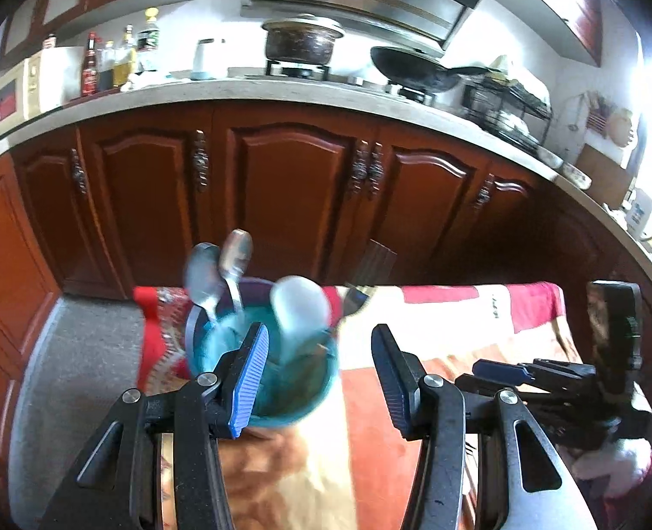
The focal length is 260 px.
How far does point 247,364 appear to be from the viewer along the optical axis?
0.290ft

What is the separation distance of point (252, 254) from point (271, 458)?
624 mm

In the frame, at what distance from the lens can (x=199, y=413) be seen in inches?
2.36

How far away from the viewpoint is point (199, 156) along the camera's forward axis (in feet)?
1.799

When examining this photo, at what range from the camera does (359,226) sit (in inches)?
30.18

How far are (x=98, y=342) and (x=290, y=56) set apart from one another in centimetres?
117.4

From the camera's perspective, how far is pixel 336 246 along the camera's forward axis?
2.633ft

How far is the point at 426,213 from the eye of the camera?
2.530 feet

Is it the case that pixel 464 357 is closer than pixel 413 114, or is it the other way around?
pixel 464 357

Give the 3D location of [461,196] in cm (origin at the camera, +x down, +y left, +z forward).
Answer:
(-21.6, -43.0, 74.3)

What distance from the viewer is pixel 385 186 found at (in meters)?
0.689

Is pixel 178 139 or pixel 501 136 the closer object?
pixel 178 139

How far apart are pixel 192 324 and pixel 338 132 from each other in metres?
0.550

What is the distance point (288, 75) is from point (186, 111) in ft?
1.203

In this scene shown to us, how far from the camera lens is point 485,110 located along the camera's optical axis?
0.956 meters

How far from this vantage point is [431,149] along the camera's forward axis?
62.9cm

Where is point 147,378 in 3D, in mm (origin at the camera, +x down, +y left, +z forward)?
(142, 223, 255)

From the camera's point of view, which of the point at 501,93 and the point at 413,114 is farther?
the point at 501,93

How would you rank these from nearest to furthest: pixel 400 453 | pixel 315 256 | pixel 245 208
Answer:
1. pixel 400 453
2. pixel 245 208
3. pixel 315 256

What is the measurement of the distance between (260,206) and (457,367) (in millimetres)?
586

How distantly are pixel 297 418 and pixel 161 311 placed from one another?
246mm

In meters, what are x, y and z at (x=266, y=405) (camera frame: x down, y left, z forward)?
(0.119, 0.049, 0.197)

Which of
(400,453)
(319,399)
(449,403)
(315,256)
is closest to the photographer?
(449,403)
